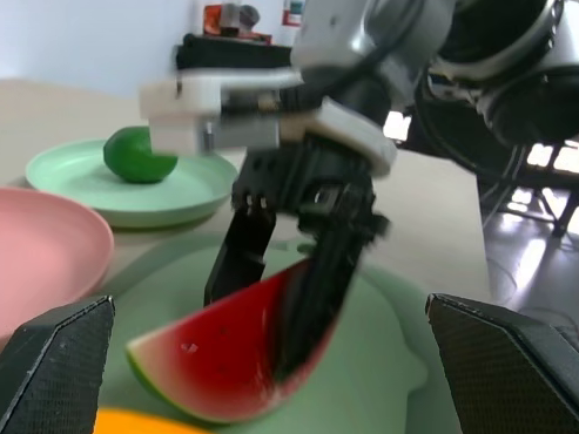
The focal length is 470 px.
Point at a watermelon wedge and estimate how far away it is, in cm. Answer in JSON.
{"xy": [200, 351], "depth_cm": 19.3}
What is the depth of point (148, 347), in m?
0.19
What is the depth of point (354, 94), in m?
0.21
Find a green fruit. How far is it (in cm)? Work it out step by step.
Position in the image: (129, 157)
Endpoints: (115, 134), (160, 181)
Size in the image = sqrt((160 - 115)**2 + (181 - 134)**2) = 65 px
Actual size ~ 6.1 cm
Distance = focal length * actual size / size in the image = 470 * 6.1 / 65 = 44.1 cm
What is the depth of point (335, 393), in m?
0.23
